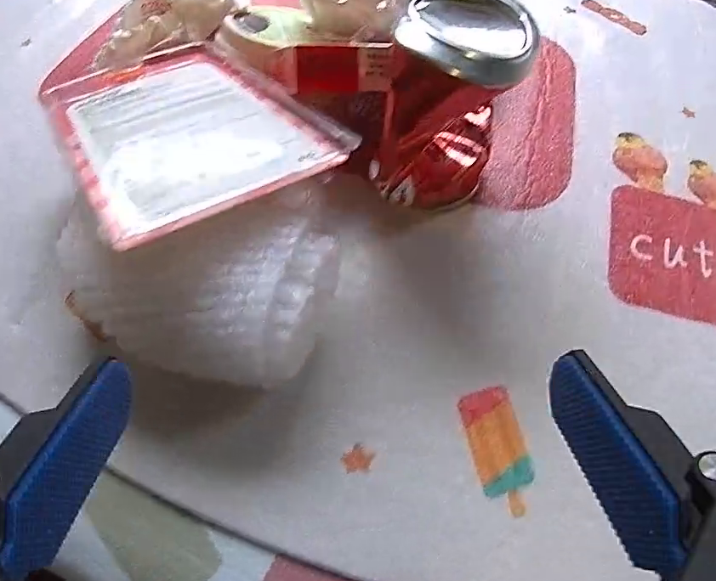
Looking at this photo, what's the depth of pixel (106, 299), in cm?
18.6 centimetres
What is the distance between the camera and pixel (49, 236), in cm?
25.3 centimetres
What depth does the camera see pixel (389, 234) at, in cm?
24.7 centimetres
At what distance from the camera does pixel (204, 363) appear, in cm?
18.3 centimetres
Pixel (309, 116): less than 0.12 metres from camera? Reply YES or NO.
NO
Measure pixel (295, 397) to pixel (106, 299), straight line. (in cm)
8.4 centimetres
